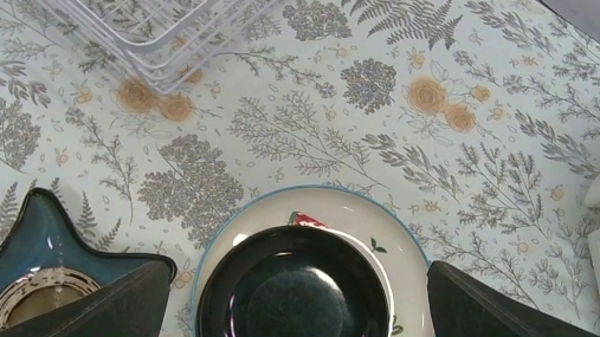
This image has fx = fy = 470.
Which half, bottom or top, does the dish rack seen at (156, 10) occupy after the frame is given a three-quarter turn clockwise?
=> bottom
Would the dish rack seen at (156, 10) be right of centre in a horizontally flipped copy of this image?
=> yes
